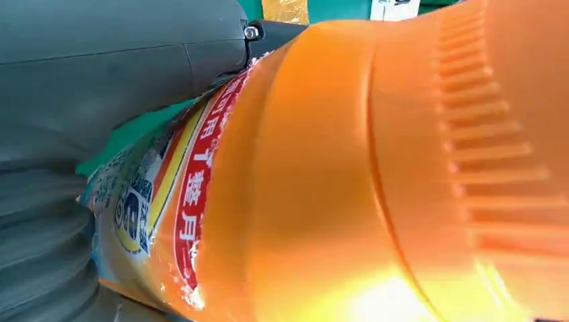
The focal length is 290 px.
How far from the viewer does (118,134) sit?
299 millimetres
